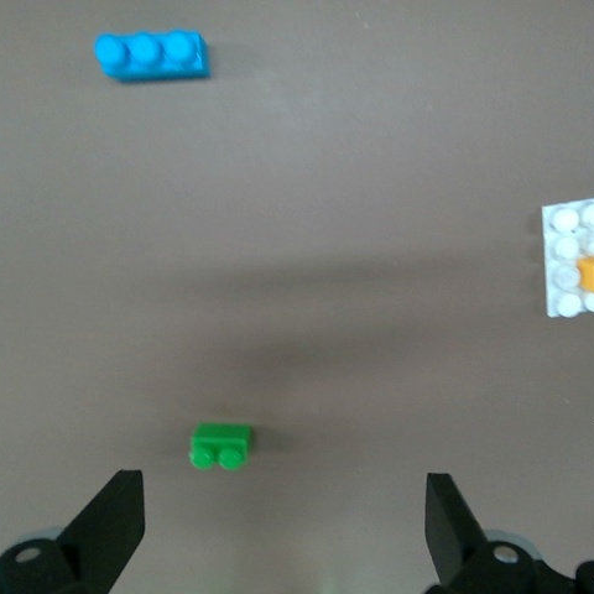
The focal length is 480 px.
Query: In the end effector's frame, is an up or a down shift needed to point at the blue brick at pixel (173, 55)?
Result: up
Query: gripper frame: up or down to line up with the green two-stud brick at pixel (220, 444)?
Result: down
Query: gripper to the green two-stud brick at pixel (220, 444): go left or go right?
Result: left
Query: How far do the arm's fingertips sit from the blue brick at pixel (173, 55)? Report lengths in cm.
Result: 42 cm
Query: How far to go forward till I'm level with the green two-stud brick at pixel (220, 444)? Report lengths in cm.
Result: 37 cm
